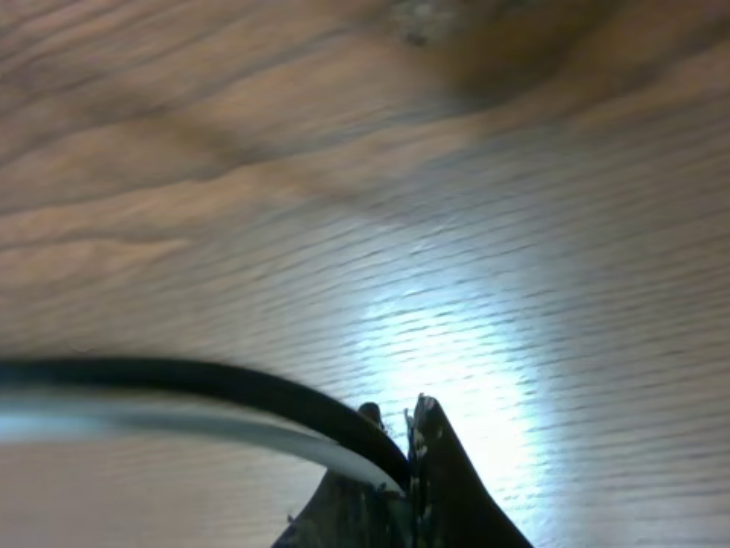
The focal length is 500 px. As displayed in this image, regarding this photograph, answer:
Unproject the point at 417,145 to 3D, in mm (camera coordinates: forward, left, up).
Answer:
(157, -17, 41)

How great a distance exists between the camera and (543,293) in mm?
163

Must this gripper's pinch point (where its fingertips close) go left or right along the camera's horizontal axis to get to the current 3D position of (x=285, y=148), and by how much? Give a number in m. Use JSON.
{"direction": "left", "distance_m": 0.031}

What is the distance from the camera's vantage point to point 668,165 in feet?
0.463

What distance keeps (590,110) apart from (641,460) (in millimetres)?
126

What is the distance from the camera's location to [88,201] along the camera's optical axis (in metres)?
0.194

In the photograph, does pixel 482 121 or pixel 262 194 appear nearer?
pixel 482 121

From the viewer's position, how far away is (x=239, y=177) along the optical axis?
0.176 m

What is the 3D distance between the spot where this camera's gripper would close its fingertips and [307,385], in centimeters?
10.9

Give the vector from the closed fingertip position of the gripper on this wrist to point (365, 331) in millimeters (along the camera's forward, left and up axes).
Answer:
(90, 3, 13)

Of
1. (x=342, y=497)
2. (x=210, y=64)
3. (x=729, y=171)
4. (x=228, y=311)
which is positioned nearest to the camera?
(x=342, y=497)

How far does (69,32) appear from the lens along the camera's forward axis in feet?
0.566

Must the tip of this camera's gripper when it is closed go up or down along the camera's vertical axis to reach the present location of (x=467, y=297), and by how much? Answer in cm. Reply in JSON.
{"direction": "up", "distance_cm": 2.6}

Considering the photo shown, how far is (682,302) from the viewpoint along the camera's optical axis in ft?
0.503

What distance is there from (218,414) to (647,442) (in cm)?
17.1

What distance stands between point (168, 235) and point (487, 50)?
13.1 cm

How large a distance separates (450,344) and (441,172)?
0.203 ft

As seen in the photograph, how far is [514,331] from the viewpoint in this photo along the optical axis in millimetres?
170

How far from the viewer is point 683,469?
0.566 ft

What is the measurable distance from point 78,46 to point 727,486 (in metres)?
0.277

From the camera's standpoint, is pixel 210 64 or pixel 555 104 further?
pixel 210 64

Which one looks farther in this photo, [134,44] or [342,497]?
[134,44]

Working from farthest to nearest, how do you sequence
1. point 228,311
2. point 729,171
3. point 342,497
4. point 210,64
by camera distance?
point 228,311 → point 210,64 → point 729,171 → point 342,497

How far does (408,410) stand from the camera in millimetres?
193

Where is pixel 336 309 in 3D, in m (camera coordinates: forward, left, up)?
(0.184, 0.010, -0.013)

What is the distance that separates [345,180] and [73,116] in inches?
4.12

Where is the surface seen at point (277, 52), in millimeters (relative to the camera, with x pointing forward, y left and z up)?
(158, 28, 71)
